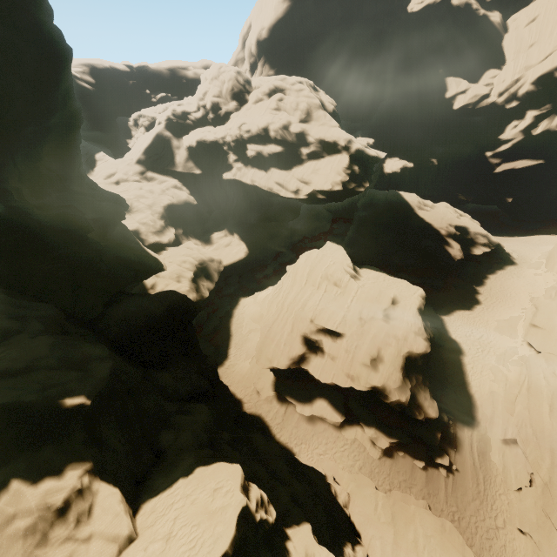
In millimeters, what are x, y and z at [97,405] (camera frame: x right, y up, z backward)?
(-7320, -5108, -11234)

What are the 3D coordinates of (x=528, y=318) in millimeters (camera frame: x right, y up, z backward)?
(23079, -3652, -25688)

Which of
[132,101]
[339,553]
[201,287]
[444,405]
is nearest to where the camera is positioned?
[339,553]

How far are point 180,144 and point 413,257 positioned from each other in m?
40.4

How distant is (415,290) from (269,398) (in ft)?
59.3

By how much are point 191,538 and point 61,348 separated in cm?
931

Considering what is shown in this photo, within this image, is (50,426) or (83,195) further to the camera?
(83,195)

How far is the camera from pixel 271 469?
599 inches

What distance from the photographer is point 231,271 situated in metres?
40.1

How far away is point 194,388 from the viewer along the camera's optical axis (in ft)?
58.5

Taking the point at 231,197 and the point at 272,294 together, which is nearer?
the point at 272,294

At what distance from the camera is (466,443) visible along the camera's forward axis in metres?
21.7

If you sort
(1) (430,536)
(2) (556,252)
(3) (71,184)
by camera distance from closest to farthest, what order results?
(1) (430,536) < (3) (71,184) < (2) (556,252)

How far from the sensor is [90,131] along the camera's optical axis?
53.2m

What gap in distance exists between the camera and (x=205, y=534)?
9117mm

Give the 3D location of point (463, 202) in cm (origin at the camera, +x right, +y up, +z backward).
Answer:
(3993, 1644, -6012)

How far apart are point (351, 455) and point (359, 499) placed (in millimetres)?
4169

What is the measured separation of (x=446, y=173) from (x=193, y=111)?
5270cm

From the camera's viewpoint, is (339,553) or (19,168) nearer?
(339,553)

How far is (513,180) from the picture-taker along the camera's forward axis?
190 ft

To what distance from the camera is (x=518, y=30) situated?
54562mm

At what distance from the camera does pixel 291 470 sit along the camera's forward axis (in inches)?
619

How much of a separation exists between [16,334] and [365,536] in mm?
20139
